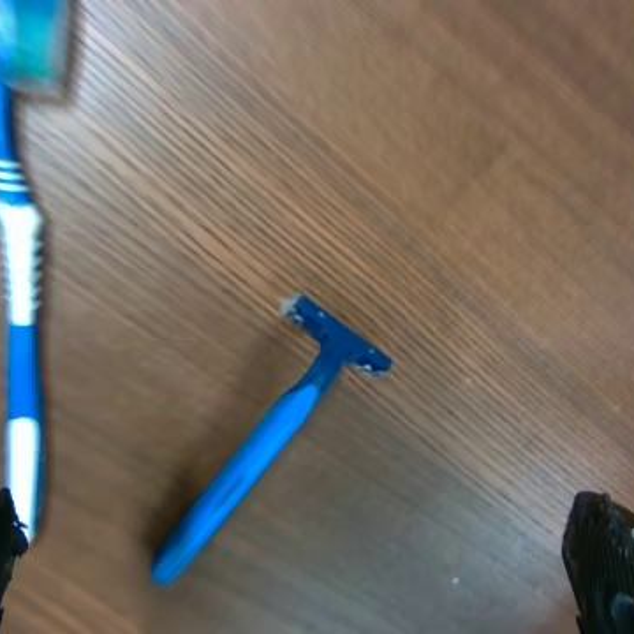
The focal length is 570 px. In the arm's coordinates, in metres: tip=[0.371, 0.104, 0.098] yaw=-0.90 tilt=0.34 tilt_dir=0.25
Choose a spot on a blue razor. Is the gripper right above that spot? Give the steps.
Blue razor: at (346, 351)
Going straight down, the gripper lands at: (247, 369)
Gap right in the picture ≈ 0.032 m
Gap up in the picture ≈ 0.009 m
Picture right, in the arm's axes = (cos(yaw), sin(yaw)) = (cos(-0.90), sin(-0.90)) = (0.622, -0.783)
Picture up, in the arm's axes = (-sin(yaw), cos(yaw)) = (0.783, 0.622)
Move = gap right × picture right + gap up × picture up = 0.032 × (0.622, -0.783) + 0.009 × (0.783, 0.622) = (0.027, -0.019) m
Goal = tip + move = (0.371, 0.104) + (0.027, -0.019) = (0.398, 0.085) m
Distance to move = √(0.027² + (-0.019)²) = 0.033 m
Lined up (within 0.02 m)? 0.033 ≥ 0.02, so no
